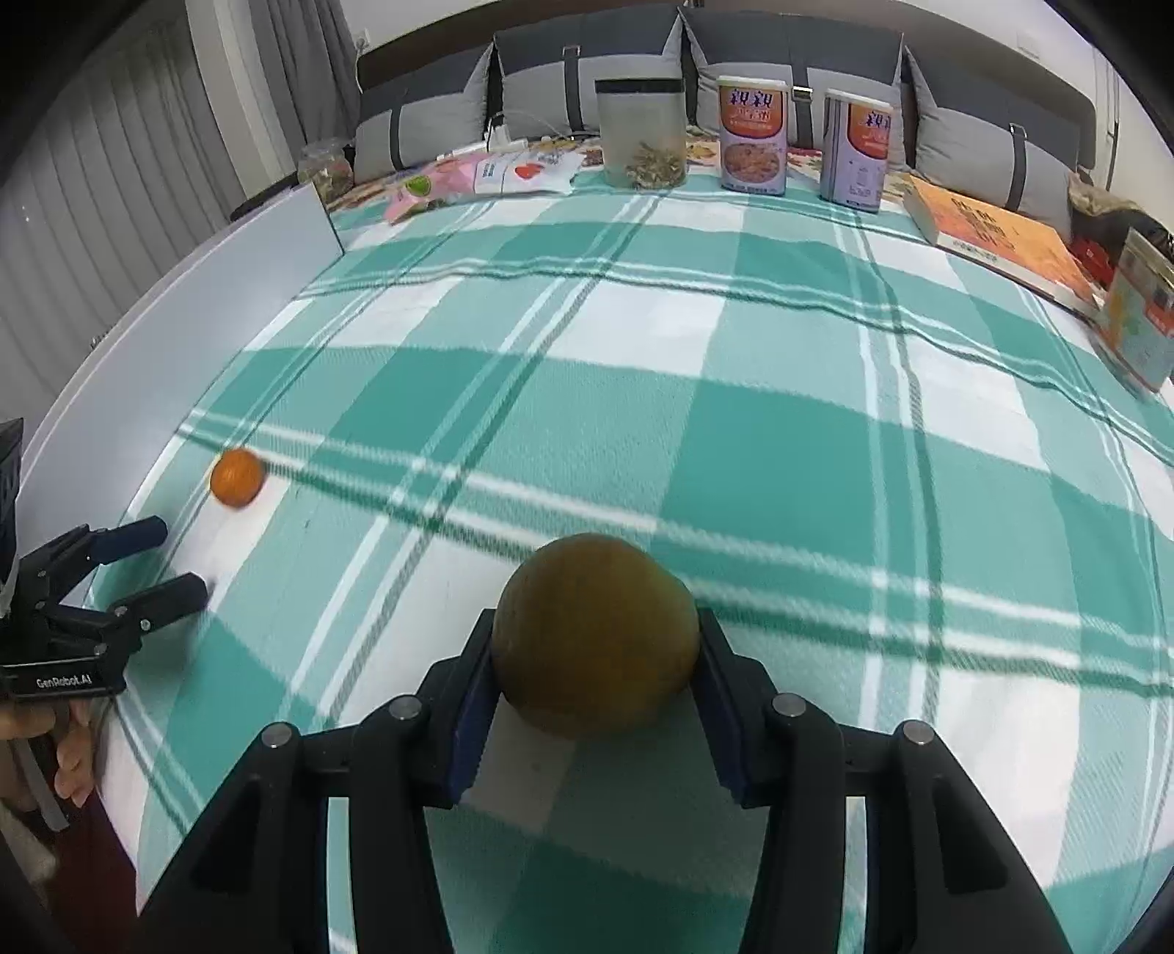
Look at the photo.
Horizontally speaking, is the orange located at (238, 475) between the dull brownish-green fruit located at (596, 637) and the left edge of the image?
yes
For a loop over y counting down from height-1 in top-left-origin pixel coordinates, which is reached first, the orange located at (238, 475) or the dull brownish-green fruit located at (596, 637)?
the dull brownish-green fruit
If x increases rightward in the image, is the image x of the orange located at (238, 475) minus the image x of the dull brownish-green fruit located at (596, 637) negative or positive?
negative
